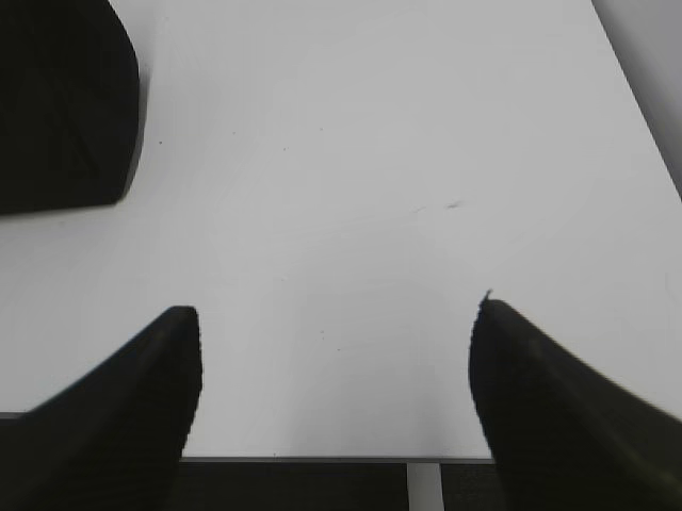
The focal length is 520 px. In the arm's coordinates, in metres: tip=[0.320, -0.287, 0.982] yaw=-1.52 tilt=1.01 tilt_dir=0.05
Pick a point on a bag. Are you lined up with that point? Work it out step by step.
Bag: at (64, 101)
Going straight down, the gripper lands at: (334, 484)
Gap right in the picture ≈ -0.164 m
Gap up in the picture ≈ 0.206 m
Picture right, in the arm's axes = (cos(yaw), sin(yaw)) = (cos(-1.52), sin(-1.52)) = (0.051, -0.999)
Picture up, in the arm's axes = (-sin(yaw), cos(yaw)) = (0.999, 0.051)
Move = gap right * picture right + gap up * picture up = -0.164 * (0.051, -0.999) + 0.206 * (0.999, 0.051) = (0.197, 0.174) m
Target = tip + move = (0.320, -0.287) + (0.197, 0.174) = (0.517, -0.113) m
Distance to move = sqrt(0.197^2 + 0.174^2) = 0.263 m
Lined up (within 0.02 m)? 0.263 >= 0.02, so no
